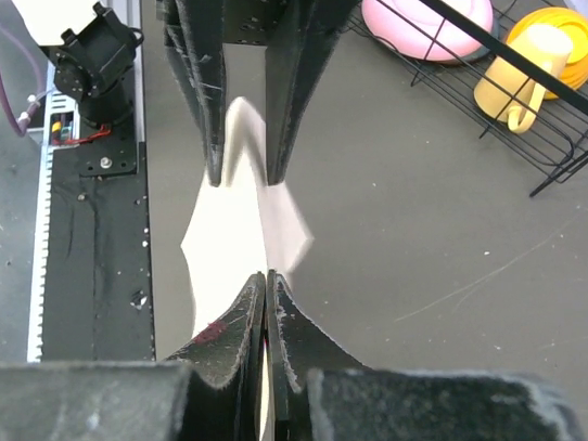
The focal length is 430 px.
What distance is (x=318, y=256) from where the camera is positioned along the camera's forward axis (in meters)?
0.504

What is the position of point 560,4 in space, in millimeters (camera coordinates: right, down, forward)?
(450, -365, 733)

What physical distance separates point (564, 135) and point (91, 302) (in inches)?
25.74

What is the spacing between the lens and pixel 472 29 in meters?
0.472

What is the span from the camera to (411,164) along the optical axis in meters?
0.571

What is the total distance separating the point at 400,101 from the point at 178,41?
0.462 metres

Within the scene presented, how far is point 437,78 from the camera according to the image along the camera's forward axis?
2.081 ft

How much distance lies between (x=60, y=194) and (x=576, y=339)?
0.628 meters

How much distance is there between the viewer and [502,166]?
0.583 meters

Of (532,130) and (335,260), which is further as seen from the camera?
(532,130)

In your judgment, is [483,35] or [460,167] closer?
[483,35]

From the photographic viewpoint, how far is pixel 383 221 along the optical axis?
532 millimetres

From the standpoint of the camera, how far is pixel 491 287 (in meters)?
0.509

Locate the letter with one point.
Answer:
[225,234]

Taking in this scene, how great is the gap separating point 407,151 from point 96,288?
0.425 m

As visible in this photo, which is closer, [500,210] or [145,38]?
[500,210]

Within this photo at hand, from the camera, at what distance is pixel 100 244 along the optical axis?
1.578 ft

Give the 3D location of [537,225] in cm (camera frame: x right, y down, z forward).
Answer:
(31.0, 0.7, 55.0)
